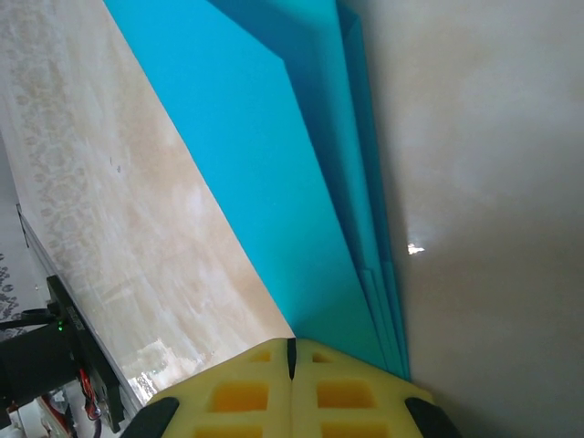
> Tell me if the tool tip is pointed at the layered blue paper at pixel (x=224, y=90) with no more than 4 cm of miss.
no
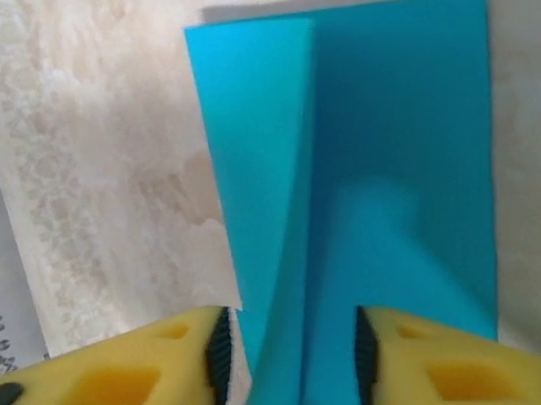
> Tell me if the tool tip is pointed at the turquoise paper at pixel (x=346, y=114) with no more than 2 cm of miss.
no
